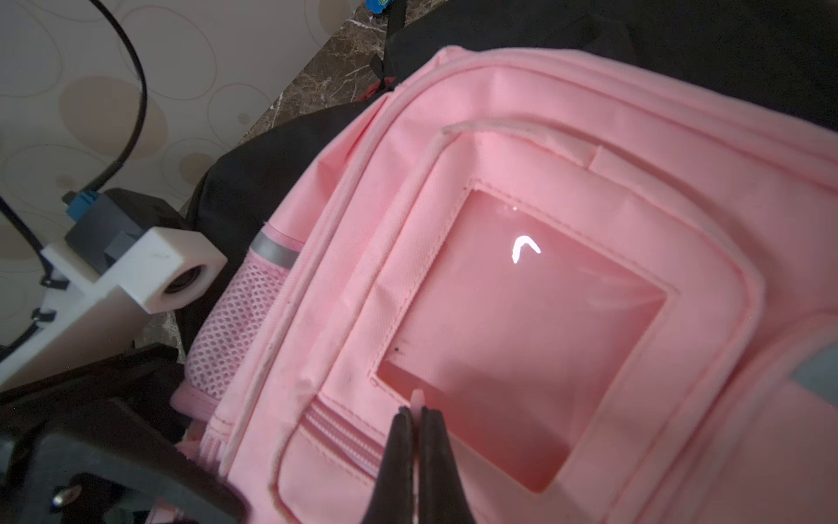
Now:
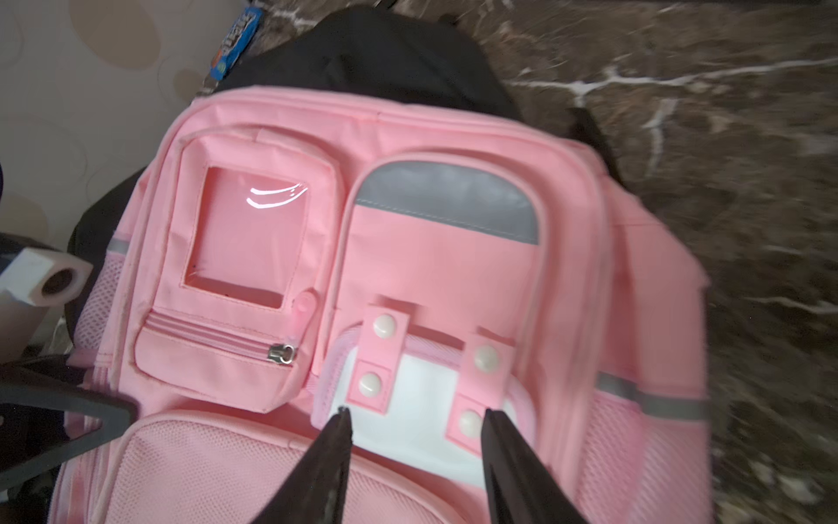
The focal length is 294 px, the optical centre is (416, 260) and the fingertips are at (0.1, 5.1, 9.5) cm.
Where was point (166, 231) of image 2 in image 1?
[370, 280]
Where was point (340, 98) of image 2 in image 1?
[760, 117]
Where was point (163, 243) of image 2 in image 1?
[360, 298]
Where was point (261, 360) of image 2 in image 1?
out of view
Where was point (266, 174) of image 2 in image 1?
[581, 237]
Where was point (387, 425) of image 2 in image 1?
out of view
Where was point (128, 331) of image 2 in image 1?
[261, 403]
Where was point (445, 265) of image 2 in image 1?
out of view
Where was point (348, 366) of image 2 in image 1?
out of view
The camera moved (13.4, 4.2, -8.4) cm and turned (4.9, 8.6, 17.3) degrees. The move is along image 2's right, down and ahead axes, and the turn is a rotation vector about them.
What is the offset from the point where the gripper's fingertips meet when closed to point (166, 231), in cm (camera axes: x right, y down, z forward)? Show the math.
Match in image 1: (370, 280)
Lens distortion: small
With the camera's turn undone = (370, 280) rotated by (-4.9, -8.6, -17.3) degrees = (336, 327)
Shift in x = 336 - 166 = 170 px
Pixels from centre = 336 - 416 = -80 px
Depth = (focal length × move right - pixels from centre × move ahead) / shift = (294 × 13.4 - (-80) × (-8.4)) / 170 = (3939.6 - 672) / 170 = 3267.6 / 170 = 19.2 cm
Right of the camera ≈ -16.4 cm
Down from the camera ≈ -1.7 cm
From the fingertips = (right, down, depth) - fingertips = (-16.4, -1.7, 19.2) - (0.1, 5.1, 9.5) = (-16.5, -6.8, 9.7) cm
Between the fingers? no
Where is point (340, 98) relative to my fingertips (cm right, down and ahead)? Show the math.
Match in image 1: (760, 117)
Lens distortion: small
With the camera's turn undone = (760, 117) rotated by (-4.9, -8.6, -17.3) degrees = (617, 90)
Shift in x = 617 - 340 = 277 px
Pixels from centre = 617 - 416 = 201 px
Depth = (focal length × move right - pixels from centre × move ahead) / shift = (294 × 13.4 - 201 × (-8.4)) / 277 = (3939.6 - (-1688.4)) / 277 = 5628 / 277 = 20.3 cm
Right of the camera ≈ -5.3 cm
Down from the camera ≈ -10.4 cm
From the fingertips = (right, down, depth) - fingertips = (-5.3, -10.4, 20.3) - (0.1, 5.1, 9.5) = (-5.4, -15.5, 10.8) cm
Between the fingers? no
